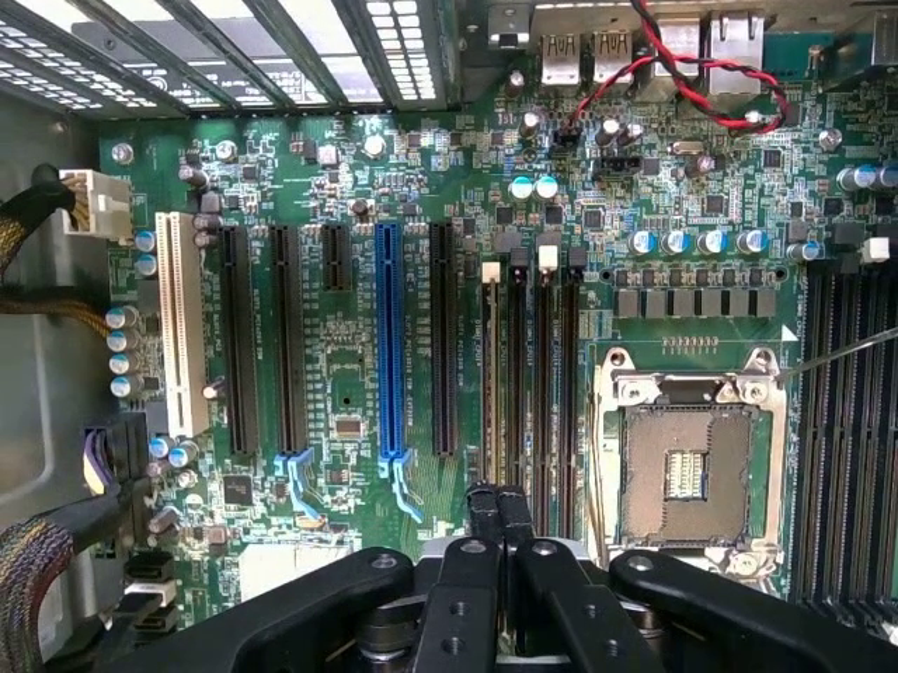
Prompt: Give the 3D distance separating the green motherboard at 351,363 and the empty square processor socket at 682,471. Use mm. Reply in plain English.
Response: The vector from the green motherboard at 351,363 to the empty square processor socket at 682,471 has a length of 138 mm.

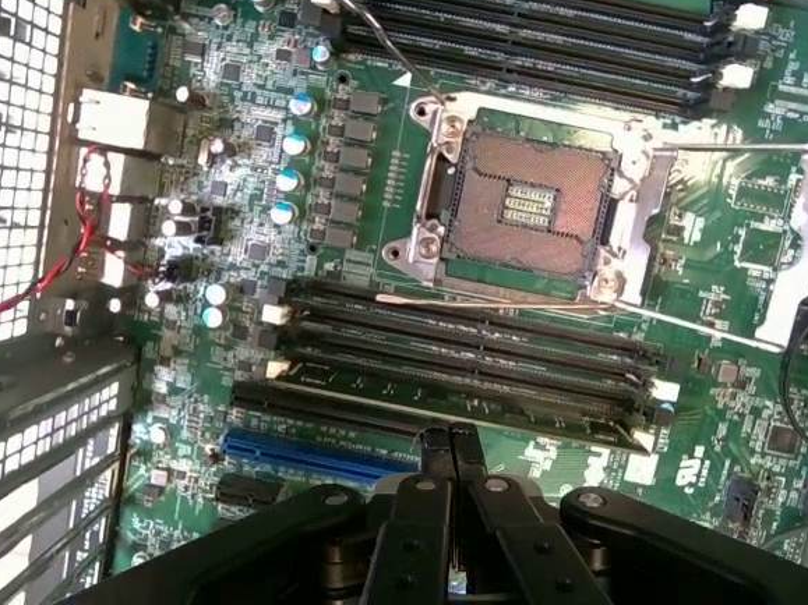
Prompt: Give the 3D distance separating the ram at 445,393 and the empty processor socket at 528,208. Use mm. Reply in plain English.
Response: The vector from the ram at 445,393 to the empty processor socket at 528,208 has a length of 78 mm.

